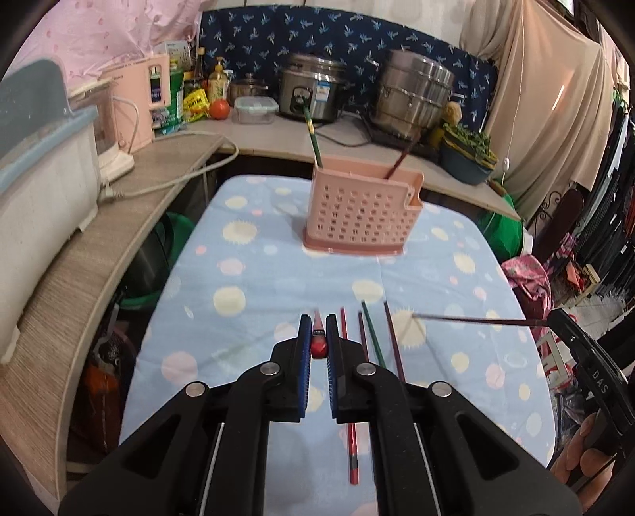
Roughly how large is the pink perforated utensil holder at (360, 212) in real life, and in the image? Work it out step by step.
True size ≈ 15.8 cm
Edge pixels: (358, 254), (371, 161)
Size in the image = √((371 − 358)² + (254 − 161)²) = 94 px
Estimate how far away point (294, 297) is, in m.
0.339
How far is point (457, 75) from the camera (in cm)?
77.9
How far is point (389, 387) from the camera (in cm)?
6.4
